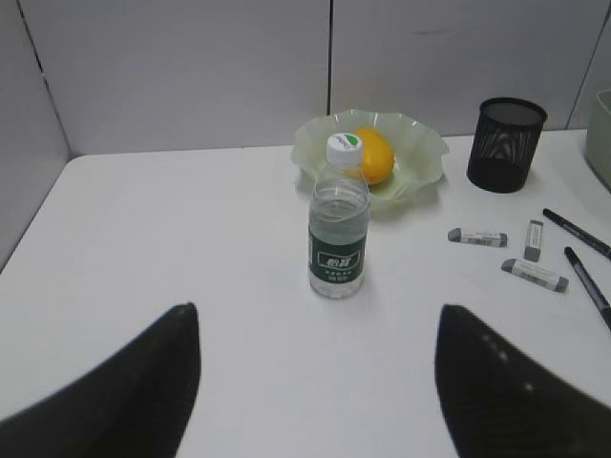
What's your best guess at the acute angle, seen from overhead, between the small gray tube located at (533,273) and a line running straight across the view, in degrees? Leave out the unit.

36

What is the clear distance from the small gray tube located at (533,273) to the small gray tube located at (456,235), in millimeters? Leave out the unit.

30

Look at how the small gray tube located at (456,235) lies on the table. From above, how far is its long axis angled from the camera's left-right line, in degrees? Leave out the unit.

14

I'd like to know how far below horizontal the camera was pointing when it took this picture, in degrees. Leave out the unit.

40

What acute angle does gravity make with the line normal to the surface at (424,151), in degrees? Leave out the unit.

62

